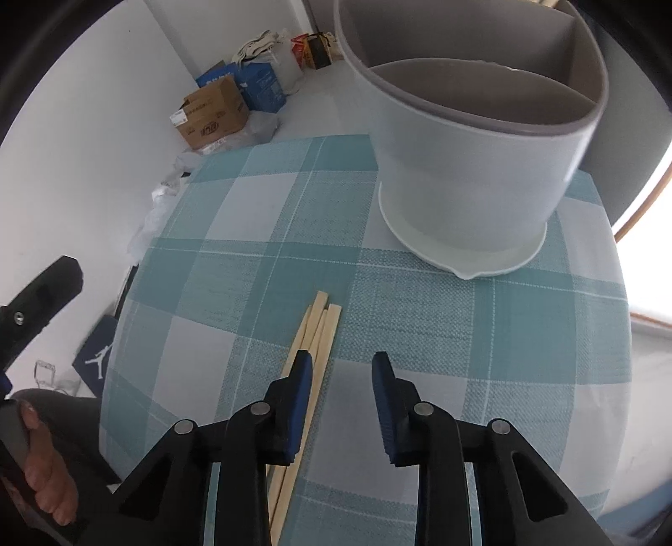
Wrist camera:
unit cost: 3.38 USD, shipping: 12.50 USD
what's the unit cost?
The unit cost is 3.38 USD.
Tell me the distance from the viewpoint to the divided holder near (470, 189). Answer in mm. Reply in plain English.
82 millimetres from the camera.
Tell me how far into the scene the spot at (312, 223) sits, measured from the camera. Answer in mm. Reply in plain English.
The camera is 171 millimetres from the spot at (312, 223).
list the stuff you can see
Thin wooden sticks, a white and grey container, a checked cloth, cardboard boxes, plastic bags, black gripper jaws and part of a person's hand.
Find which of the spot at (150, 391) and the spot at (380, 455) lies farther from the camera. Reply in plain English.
The spot at (150, 391) is more distant.
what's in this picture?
A black two-jaw gripper reaches over a table with a checked cloth, where some thin wooden sticks lie near a white and grey divided container.
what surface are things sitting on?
A table with a teal and white checked cloth
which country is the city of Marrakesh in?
Marrakesh is in Morocco.
